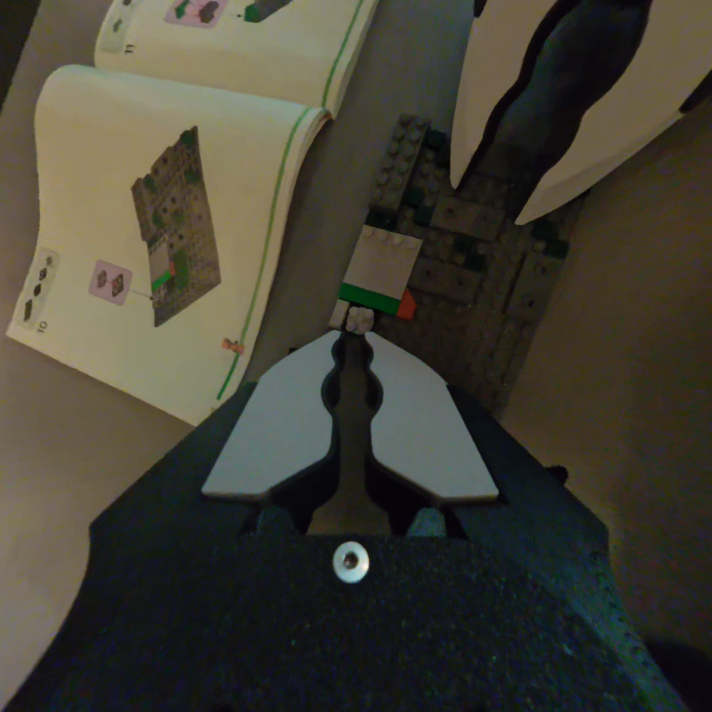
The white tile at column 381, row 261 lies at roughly 15.5 cm from the camera.
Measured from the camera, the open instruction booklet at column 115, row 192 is 18.1 cm away.
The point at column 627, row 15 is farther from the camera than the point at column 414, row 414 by 6.0 cm.
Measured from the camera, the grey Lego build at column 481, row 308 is 14.9 cm away.
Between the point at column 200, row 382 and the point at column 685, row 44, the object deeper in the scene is the point at column 200, row 382.
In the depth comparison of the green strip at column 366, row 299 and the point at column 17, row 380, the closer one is the green strip at column 366, row 299.
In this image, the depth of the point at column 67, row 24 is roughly 21.2 cm.
